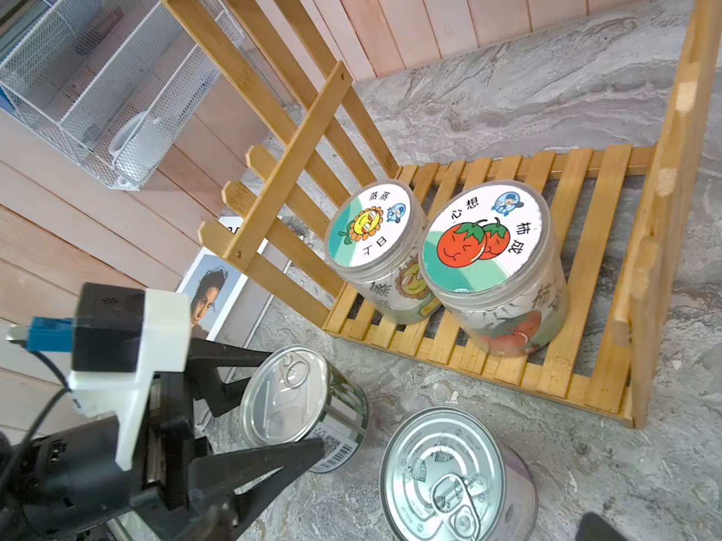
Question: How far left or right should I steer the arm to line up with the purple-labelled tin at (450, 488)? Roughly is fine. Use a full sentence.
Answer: Measured left/right from the fingertips, the purple-labelled tin at (450, 488) sits 1 in right.

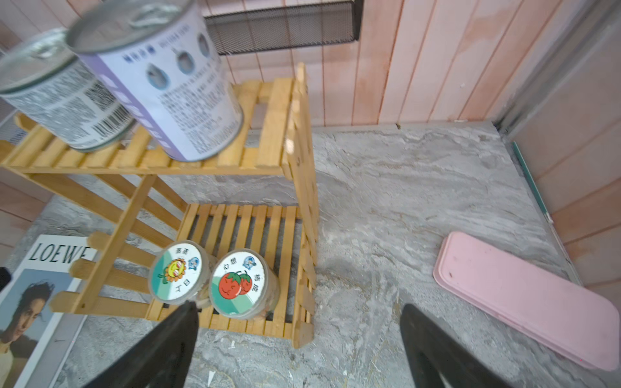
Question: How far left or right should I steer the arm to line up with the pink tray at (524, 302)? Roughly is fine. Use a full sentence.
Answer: Measured left/right from the fingertips, the pink tray at (524, 302) sits 13 in right.

